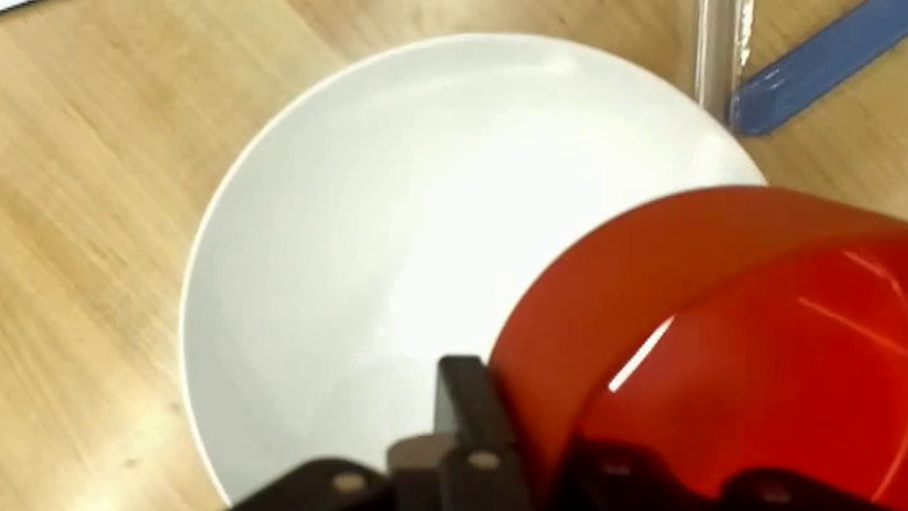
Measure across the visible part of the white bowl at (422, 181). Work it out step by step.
Real size ≈ 15.9 cm
Edge pixels: (186, 397), (630, 64)
Apparent size = √((630 − 186)² + (397 − 64)²) = 555 px
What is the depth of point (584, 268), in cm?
15.2
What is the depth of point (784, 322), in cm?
17.9
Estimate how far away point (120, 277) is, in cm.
37.2
